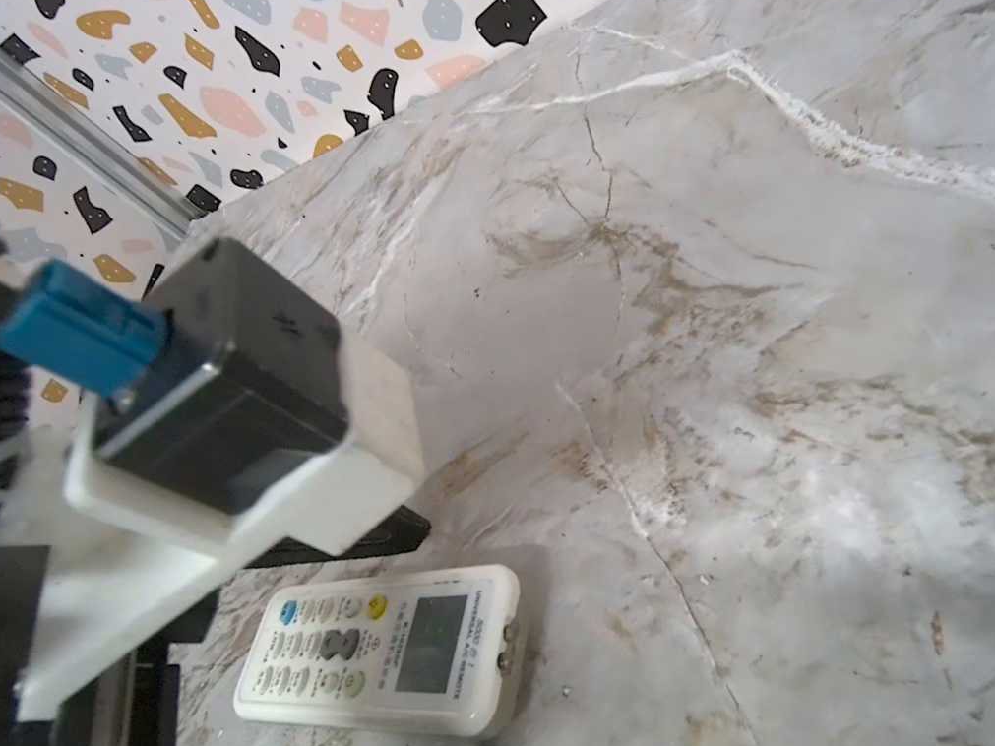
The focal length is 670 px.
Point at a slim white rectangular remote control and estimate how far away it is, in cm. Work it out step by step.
Location: (372, 652)
Endpoints: (374, 728), (385, 576)
Span in the image = √((385 - 374)² + (728 - 576)²) = 152 px
True span ≈ 5.0 cm
Depth = focal length × true span / span in the image = 670 × 5.0 / 152 = 22.0 cm
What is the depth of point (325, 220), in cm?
52.2
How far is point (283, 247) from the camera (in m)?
0.551
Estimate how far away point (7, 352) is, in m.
0.103
